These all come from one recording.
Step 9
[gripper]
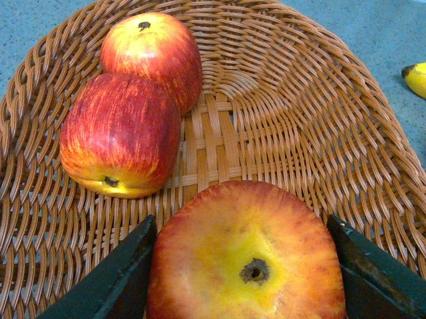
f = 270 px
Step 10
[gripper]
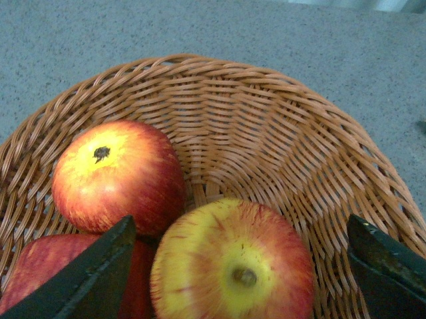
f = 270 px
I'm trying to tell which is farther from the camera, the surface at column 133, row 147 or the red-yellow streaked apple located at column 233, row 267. surface at column 133, row 147
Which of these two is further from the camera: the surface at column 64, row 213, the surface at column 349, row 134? surface at column 349, row 134
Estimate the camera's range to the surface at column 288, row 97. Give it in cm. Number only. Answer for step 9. 23.7
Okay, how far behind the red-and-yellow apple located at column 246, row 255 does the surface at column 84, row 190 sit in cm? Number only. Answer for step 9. 9.6
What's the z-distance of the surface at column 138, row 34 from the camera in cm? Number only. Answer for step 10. 28.8
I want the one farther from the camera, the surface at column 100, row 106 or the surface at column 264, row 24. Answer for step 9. surface at column 264, row 24
